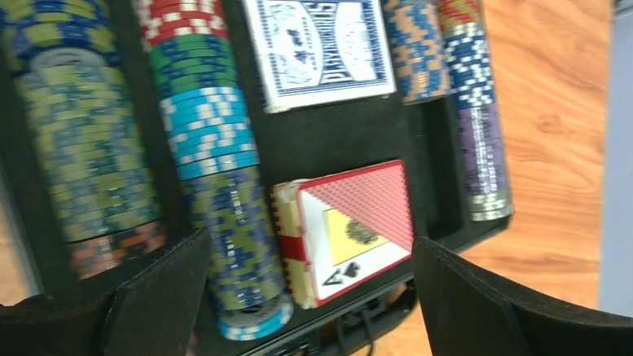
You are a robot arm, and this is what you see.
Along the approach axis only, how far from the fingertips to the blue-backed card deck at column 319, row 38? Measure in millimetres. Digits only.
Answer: 117
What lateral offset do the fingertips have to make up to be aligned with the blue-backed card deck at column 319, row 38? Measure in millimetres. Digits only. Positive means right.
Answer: 3
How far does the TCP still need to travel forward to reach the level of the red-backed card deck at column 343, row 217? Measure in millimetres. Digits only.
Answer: 41
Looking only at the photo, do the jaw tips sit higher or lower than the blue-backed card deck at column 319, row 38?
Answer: lower
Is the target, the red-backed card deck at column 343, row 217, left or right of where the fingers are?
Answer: right
